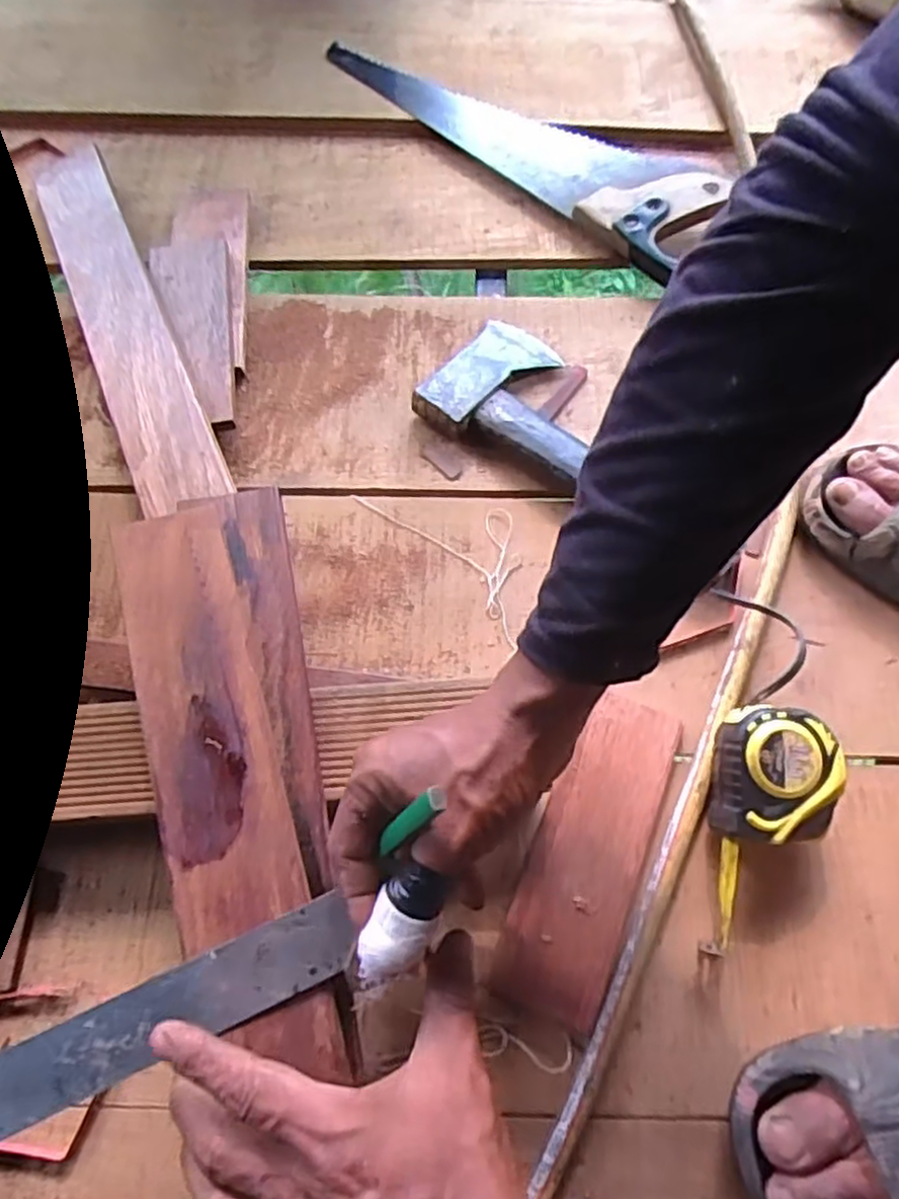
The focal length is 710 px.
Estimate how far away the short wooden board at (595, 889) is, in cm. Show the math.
Opposite edges: (643, 703), (535, 1014)
True size ≈ 19.9 cm
Apparent size = √((643 - 535)² + (1014 - 703)²) = 329 px
Distance = focal length · true size / apparent size = 710 · 19.9 / 329 = 42.9 cm
